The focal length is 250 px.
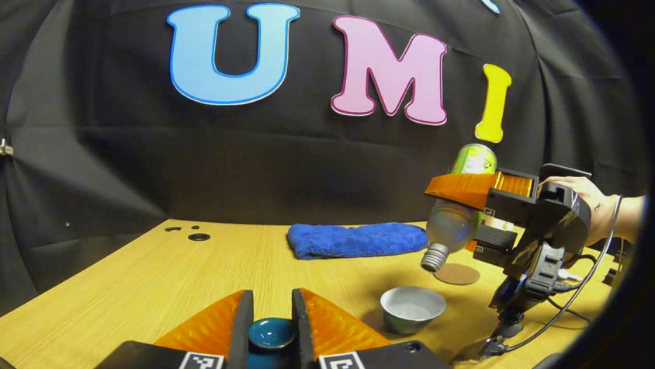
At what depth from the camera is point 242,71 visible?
1.673 feet

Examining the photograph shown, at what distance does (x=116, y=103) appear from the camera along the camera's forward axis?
42.7 centimetres

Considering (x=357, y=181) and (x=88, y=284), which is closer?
(x=88, y=284)

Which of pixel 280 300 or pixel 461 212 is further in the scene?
pixel 280 300

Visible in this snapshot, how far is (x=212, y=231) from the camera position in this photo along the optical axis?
590 mm

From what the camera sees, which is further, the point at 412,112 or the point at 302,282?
the point at 412,112

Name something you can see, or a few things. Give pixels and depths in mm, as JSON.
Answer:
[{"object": "blue folded towel", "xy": [356, 240], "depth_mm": 550}, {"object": "small grey teacup", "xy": [413, 308], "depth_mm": 274}, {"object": "round brown coaster", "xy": [456, 274], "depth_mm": 413}, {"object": "dark teal teacup lid", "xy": [272, 335], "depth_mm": 98}, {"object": "pale wooden table", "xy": [150, 282], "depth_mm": 284}]

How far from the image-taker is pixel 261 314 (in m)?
0.279

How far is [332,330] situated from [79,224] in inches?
27.78

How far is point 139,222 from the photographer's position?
1.807 ft

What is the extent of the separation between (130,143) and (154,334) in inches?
21.31

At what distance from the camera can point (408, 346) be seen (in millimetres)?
73

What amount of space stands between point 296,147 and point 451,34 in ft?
2.343

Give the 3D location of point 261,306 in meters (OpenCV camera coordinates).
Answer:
(-0.082, 0.194, 0.299)

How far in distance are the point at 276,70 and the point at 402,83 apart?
34.6 cm

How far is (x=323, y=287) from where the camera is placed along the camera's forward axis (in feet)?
1.235

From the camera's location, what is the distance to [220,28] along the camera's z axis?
459 millimetres

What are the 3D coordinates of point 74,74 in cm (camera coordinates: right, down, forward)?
(-64.6, -34.2, 33.1)
